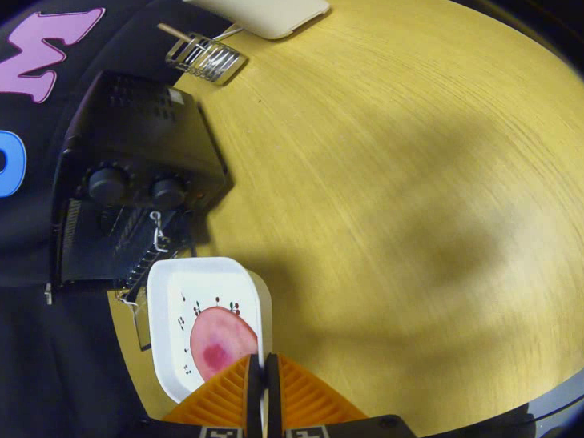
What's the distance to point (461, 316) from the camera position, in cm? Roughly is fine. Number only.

15

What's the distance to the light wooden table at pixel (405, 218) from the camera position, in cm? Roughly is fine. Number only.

19

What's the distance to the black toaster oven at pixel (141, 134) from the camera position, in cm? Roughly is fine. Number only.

22

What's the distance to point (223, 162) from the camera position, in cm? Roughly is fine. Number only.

33

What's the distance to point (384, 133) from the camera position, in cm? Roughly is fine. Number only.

21

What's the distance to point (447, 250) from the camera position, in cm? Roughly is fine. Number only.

17

